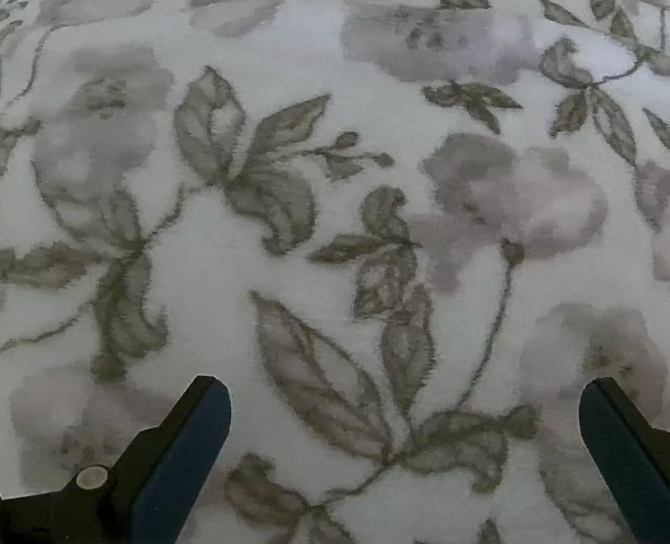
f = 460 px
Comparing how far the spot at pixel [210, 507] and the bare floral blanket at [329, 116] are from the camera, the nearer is the spot at pixel [210, 507].
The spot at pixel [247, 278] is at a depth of 14 centimetres.
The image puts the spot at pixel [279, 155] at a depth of 15 centimetres.
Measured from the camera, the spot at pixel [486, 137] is 15 centimetres away.
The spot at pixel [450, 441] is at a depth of 13 centimetres.
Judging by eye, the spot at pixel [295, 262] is 14 centimetres from the camera.
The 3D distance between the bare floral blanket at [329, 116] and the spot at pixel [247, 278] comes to 6 centimetres.
